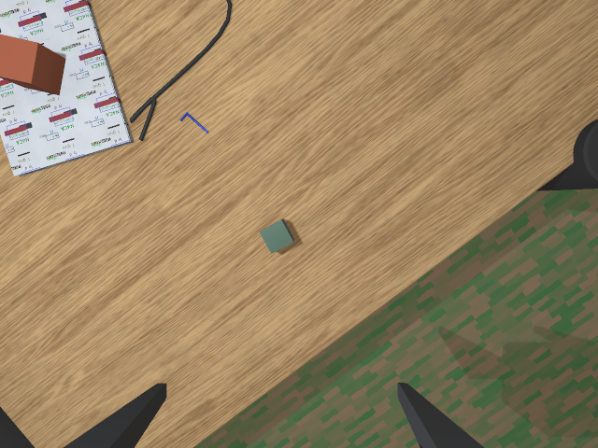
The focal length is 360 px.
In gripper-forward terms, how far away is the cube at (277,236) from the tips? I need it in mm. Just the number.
287
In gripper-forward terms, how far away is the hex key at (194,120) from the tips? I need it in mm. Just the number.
316
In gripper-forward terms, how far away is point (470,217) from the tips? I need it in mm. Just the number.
315
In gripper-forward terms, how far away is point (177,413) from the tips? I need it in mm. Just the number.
323
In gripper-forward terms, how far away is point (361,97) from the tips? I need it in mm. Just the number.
315
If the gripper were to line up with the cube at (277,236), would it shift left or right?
left
